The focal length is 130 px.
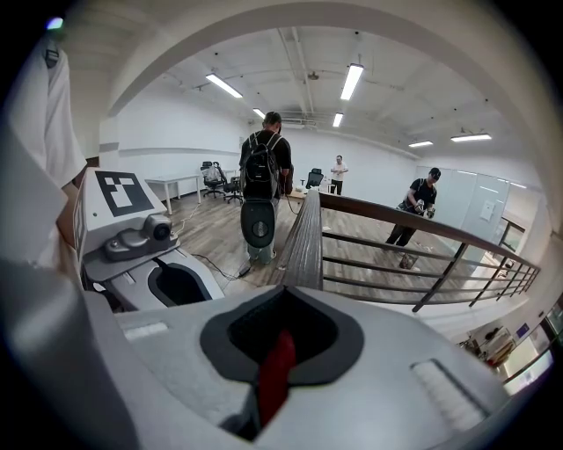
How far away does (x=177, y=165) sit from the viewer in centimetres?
281.7

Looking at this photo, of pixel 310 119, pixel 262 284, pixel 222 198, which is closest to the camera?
pixel 262 284

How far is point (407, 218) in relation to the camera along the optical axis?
1.903 feet

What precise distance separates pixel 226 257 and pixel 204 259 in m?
0.257

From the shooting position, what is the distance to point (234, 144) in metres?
4.664

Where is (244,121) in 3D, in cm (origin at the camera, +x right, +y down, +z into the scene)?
(-169.2, -427.0, 475.0)

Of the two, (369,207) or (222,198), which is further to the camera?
(222,198)

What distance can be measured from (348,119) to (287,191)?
483.3cm

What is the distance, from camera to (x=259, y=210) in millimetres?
1179

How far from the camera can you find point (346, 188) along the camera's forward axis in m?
5.144

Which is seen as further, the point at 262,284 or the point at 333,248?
the point at 333,248

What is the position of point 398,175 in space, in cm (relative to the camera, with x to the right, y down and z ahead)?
(478.3, -198.1, 443.8)

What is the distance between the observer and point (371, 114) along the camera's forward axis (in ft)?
11.139

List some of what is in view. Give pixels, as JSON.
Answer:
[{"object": "backpack", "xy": [264, 163]}]

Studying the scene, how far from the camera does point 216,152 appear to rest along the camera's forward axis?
3.995 m

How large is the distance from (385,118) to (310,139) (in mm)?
2953

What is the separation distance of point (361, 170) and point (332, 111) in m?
2.574

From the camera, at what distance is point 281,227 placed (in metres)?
2.377
